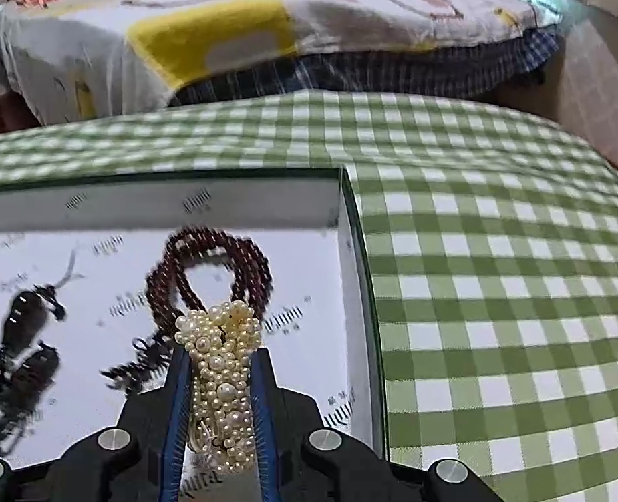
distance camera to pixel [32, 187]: 199 millimeters
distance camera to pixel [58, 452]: 120 millimeters
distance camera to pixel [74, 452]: 61 millimeters
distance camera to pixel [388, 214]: 227 millimeters
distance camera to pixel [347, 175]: 195 millimeters
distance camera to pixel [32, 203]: 204 millimeters
